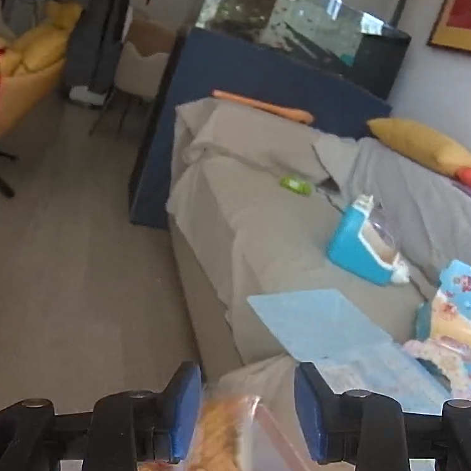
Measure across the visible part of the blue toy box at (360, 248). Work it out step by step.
Actual size ≈ 19.8 cm
Opposite edges: (342, 213), (380, 285)
Size in pixels = √((380 - 342)² + (285 - 213)²) = 81 px
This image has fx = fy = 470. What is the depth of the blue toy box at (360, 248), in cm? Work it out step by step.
Depth = focal length · actual size / size in pixels = 470 · 19.8 / 81 = 114.9 cm
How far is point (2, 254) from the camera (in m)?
1.436
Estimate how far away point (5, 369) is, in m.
1.021
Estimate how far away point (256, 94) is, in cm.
185.0
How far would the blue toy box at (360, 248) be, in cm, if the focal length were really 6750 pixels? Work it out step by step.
Depth = focal length · actual size / size in pixels = 6750 · 19.8 / 81 = 1650.0 cm
